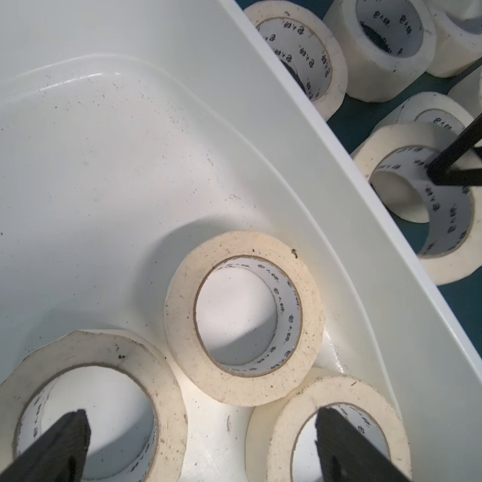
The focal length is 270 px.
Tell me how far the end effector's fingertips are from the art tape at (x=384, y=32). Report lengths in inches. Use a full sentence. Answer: The separation between the fingertips and the art tape at (x=384, y=32) measures 16.0 inches.
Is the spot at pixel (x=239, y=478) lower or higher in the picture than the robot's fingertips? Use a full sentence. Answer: The spot at pixel (x=239, y=478) is lower in the picture.
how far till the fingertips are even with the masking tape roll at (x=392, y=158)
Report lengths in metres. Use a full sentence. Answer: The along-axis distance from the fingertips to the masking tape roll at (x=392, y=158) works out to 0.154 metres.
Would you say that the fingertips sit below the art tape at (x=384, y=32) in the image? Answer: Yes.
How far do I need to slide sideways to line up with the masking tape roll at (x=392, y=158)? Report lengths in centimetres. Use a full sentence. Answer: The left-right offset of the masking tape roll at (x=392, y=158) with respect to the end effector is 14.5 centimetres to the right.
